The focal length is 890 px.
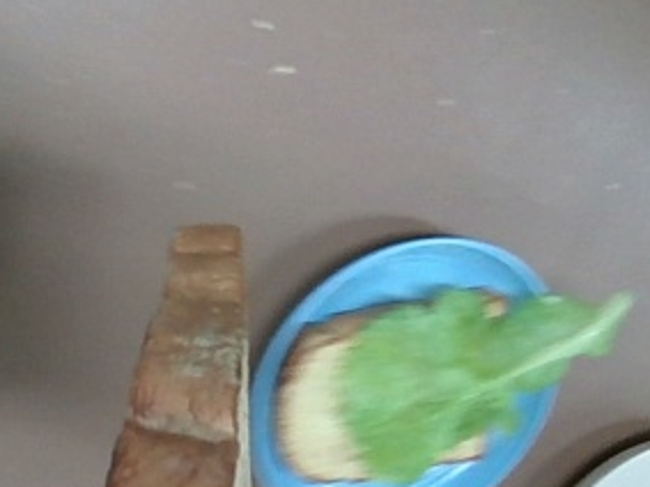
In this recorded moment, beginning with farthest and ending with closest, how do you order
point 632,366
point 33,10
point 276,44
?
point 632,366
point 276,44
point 33,10

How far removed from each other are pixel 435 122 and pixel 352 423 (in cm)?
18.0

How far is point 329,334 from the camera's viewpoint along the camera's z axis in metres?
0.50

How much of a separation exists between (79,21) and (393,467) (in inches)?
12.47

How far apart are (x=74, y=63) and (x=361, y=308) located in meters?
0.21

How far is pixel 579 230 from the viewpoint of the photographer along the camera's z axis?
0.58 metres

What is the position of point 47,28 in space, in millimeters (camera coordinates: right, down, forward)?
(-128, -98, 401)

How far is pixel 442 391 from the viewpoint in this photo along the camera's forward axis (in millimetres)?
523

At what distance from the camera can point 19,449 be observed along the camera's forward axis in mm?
471

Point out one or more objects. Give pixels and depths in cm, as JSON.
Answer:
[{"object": "slice", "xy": [180, 451], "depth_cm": 13.3}]

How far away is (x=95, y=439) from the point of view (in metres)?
0.49

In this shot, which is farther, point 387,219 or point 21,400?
point 387,219

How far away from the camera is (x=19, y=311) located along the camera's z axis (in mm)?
442

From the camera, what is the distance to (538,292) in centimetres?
55.7

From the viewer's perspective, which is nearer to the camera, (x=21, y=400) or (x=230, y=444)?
(x=230, y=444)

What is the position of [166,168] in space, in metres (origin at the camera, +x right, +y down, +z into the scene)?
(-0.081, -0.038, 0.449)

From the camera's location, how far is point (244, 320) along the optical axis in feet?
0.52

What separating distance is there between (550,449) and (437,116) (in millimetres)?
272
